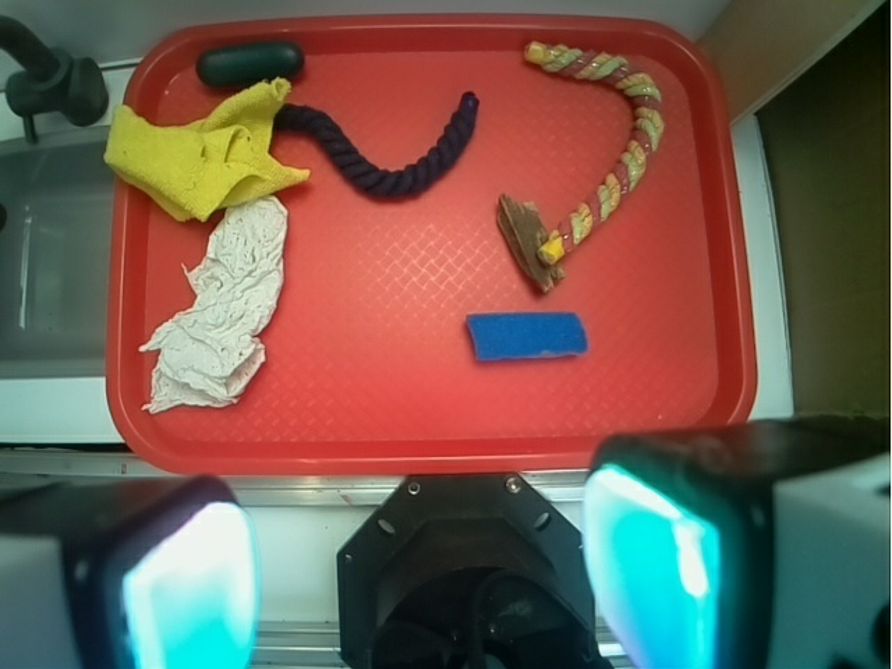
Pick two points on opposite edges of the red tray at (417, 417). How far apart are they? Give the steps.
True size: about 41.6 cm
Edges: (112, 251), (743, 237)
Size in pixels = sqrt((743 - 112)^2 + (251 - 237)^2) = 631 px
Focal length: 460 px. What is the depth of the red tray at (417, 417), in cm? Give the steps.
Distance from the camera = focal length * true size / size in pixels = 460 * 41.6 / 631 = 30.3 cm
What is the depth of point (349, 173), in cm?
29.9
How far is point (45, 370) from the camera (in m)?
0.304
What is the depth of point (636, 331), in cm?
30.1
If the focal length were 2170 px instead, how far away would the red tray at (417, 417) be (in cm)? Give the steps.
Distance from the camera = focal length * true size / size in pixels = 2170 * 41.6 / 631 = 143.1 cm
